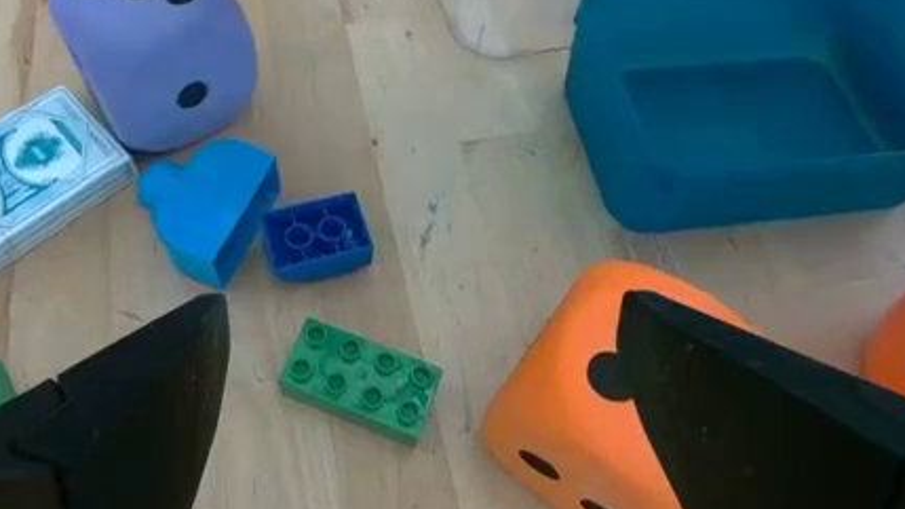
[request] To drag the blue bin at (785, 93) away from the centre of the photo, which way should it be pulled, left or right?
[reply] right
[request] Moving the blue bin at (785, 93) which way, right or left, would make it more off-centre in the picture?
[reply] right
